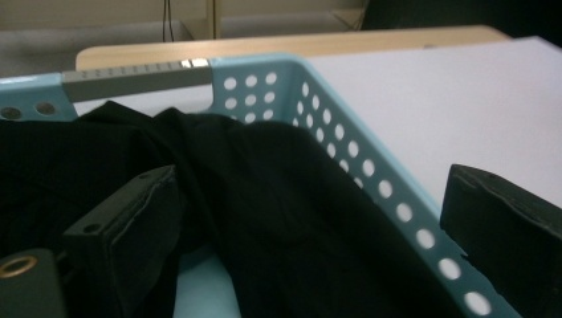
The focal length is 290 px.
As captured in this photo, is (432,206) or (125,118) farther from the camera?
(125,118)

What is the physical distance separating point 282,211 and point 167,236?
90mm

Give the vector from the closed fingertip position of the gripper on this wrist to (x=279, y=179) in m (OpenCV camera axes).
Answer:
(-0.011, 0.005, 0.065)

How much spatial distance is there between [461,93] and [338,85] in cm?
17.5

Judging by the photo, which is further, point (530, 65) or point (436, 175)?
point (530, 65)

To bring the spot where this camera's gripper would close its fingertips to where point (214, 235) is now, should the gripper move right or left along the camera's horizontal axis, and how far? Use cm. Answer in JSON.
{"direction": "left", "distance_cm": 4.5}

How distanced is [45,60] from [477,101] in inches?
62.84

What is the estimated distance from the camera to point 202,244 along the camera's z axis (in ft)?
0.534

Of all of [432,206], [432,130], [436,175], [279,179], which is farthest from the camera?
[432,130]

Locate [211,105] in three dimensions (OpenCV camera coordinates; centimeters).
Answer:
(-4.9, -3.8, 20.2)

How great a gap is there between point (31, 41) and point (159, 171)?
1.748 m

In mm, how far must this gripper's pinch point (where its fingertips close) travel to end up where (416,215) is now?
60

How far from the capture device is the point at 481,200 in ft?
0.251

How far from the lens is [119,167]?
0.430ft

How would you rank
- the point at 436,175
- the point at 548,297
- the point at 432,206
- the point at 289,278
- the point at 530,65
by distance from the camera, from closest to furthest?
the point at 548,297
the point at 432,206
the point at 289,278
the point at 436,175
the point at 530,65

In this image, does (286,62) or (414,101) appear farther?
(414,101)

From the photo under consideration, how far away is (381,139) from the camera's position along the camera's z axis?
0.290 meters

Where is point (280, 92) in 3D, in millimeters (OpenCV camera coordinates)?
(-1, -50, 214)

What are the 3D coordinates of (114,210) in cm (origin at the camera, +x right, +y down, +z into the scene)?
(-3.8, 1.1, 6.5)

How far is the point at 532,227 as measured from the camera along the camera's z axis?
0.063m

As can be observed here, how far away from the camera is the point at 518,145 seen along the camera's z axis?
0.321 m

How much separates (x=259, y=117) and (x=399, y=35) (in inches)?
17.17

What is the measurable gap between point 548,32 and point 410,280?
1173 mm

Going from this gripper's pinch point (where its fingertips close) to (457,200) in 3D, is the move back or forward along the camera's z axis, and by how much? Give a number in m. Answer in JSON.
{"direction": "back", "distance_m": 0.028}

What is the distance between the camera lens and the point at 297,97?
209 mm

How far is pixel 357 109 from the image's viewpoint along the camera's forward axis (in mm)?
319

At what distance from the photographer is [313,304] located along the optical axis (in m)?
0.145
